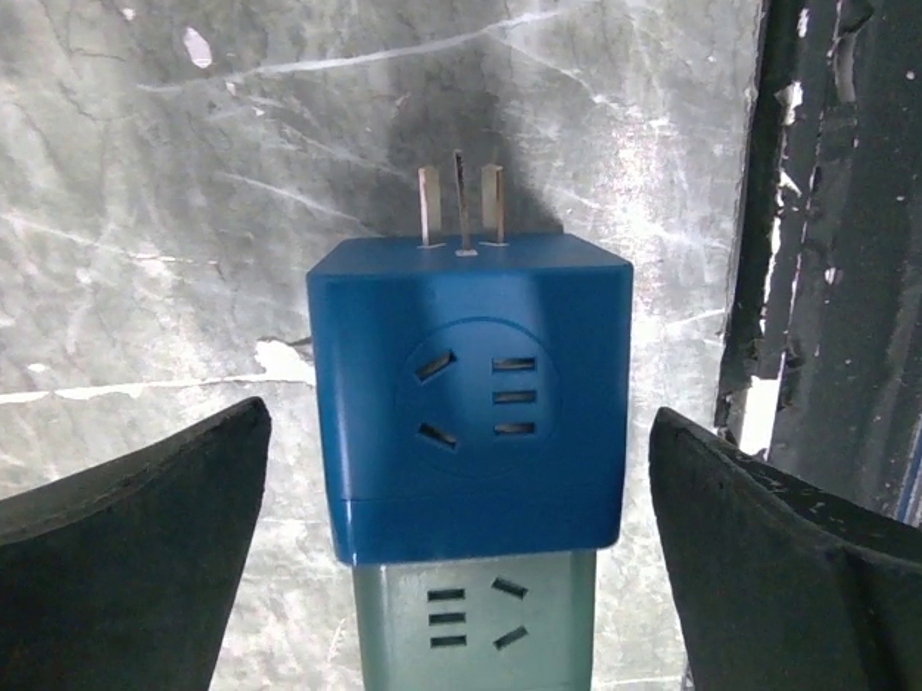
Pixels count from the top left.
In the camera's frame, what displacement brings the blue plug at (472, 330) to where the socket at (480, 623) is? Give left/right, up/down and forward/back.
right by 0.1 in, down by 2.4 in, forward by 0.9 in

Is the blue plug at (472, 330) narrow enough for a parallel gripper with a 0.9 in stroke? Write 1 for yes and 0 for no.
0

